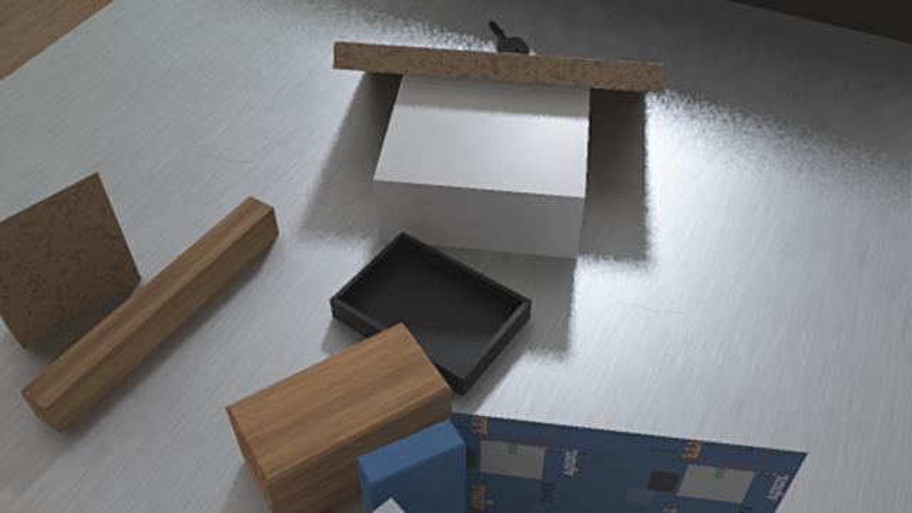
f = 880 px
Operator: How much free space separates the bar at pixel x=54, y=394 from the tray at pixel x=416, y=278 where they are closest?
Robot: 6.0 cm
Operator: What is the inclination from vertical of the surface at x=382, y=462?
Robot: 90 deg
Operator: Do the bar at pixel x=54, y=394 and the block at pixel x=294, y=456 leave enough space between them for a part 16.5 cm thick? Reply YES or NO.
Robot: NO
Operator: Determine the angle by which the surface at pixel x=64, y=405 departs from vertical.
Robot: 0 deg
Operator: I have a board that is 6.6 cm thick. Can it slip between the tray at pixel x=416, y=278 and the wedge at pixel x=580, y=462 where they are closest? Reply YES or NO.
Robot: NO
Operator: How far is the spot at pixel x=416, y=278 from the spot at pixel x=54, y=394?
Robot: 17.3 cm
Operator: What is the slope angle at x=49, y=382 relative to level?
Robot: 0 deg
